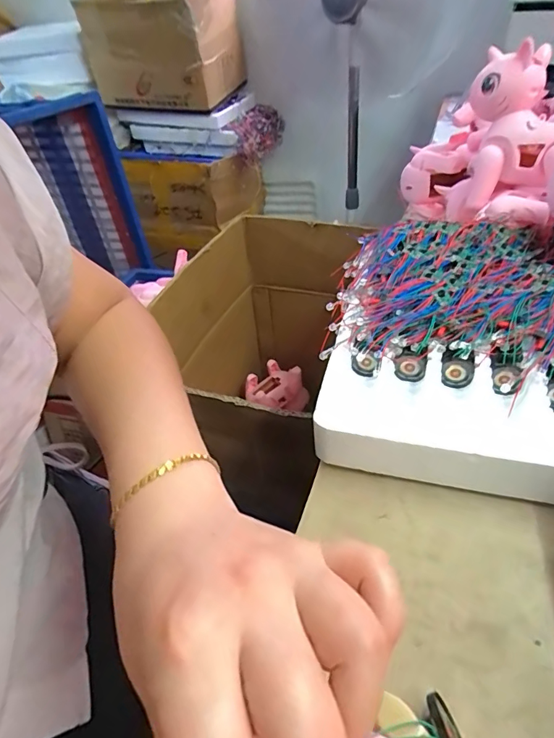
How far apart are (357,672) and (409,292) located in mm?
283

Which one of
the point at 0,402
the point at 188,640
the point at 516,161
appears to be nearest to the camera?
the point at 188,640

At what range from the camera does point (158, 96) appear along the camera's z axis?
124.9 centimetres

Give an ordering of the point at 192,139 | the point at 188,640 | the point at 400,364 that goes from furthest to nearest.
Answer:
1. the point at 192,139
2. the point at 400,364
3. the point at 188,640

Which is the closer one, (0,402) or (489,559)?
(0,402)

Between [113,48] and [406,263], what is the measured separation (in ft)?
4.12

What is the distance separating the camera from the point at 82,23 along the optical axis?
46.58 inches

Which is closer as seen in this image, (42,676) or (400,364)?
(42,676)

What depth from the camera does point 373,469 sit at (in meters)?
0.28

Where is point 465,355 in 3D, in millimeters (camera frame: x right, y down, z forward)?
(138, -10, 320)

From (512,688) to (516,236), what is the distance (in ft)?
1.11

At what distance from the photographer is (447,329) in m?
0.33

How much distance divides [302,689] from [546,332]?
11.53 inches

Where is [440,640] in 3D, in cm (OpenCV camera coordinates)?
(8.0, 13.2, 22.1)

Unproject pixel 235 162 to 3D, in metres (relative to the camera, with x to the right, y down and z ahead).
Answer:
(-0.121, -0.604, 1.286)

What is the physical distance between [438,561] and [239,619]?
15.8 centimetres

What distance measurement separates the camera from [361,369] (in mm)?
347

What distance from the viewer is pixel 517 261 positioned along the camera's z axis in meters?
0.37

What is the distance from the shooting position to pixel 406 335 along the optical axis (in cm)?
33.1

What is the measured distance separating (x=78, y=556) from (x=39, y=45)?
1.62 m

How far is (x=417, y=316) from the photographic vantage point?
0.34 metres

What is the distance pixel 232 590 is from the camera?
0.445 ft

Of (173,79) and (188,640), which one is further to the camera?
(173,79)
